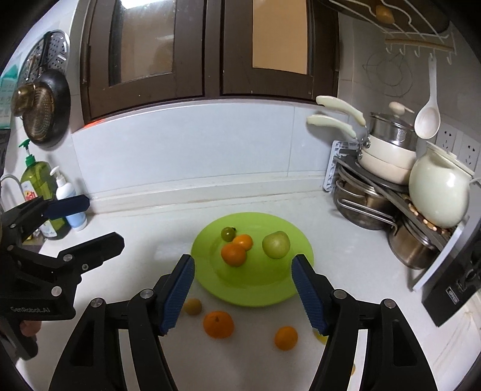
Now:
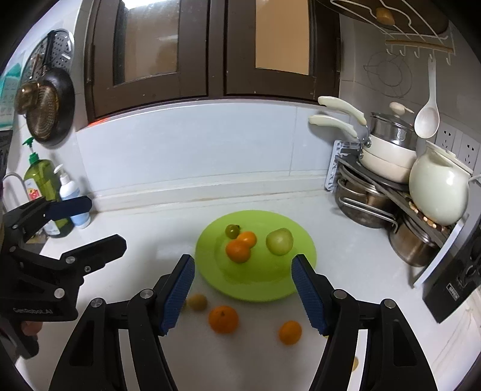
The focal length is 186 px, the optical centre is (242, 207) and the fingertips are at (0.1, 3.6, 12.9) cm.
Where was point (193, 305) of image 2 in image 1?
[187, 310]
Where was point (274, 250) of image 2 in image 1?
[270, 254]
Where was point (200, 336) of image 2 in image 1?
[195, 340]
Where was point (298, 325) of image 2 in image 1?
[294, 331]
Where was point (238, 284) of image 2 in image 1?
[233, 289]
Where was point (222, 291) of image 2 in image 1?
[218, 296]
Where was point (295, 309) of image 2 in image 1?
[291, 314]
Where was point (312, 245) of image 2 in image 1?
[310, 248]
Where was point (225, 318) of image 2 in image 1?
[219, 323]
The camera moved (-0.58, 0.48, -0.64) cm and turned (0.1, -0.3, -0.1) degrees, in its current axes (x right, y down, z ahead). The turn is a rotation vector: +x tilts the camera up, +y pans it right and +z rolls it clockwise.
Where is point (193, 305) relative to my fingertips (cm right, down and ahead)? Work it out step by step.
In image 1: (187, 310)
Lens distortion: too large to triangulate
Estimated depth ≈ 23.5 cm
Right of the camera ≈ -7.2 cm
Down from the camera ≈ 14.3 cm
From the fingertips = (right, down, depth) − fingertips = (-7.2, 14.3, 23.5) − (0.1, 3.6, 12.9) = (-7.3, 10.7, 10.6) cm
Between the fingers? no
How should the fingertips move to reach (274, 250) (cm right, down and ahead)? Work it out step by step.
In image 1: (270, 254)
Lens distortion: small
Corrected for the turn = (270, 254) rotated by (-0.1, 0.3, 0.1) degrees = (271, 254)
Parallax in y = 254 − 250 = 4 px, too small to triangulate
Estimated depth ≈ 32.0 cm
Right of the camera ≈ 5.5 cm
Down from the camera ≈ 7.7 cm
From the fingertips = (right, down, depth) − fingertips = (5.5, 7.7, 32.0) − (0.1, 3.6, 12.9) = (5.4, 4.1, 19.1) cm
Between the fingers? no
